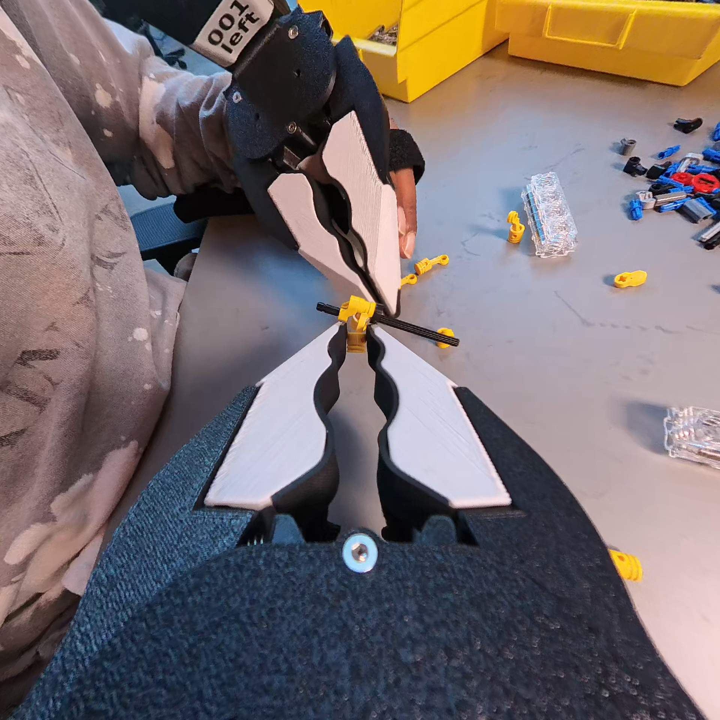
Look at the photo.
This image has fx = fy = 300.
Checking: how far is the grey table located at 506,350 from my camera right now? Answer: about 18.7 cm
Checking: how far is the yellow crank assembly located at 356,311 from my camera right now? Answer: about 14.6 cm
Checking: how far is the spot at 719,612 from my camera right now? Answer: about 11.7 cm
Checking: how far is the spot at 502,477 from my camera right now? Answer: about 6.9 cm
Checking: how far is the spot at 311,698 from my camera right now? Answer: about 3.8 cm
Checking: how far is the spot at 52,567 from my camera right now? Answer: about 17.3 cm
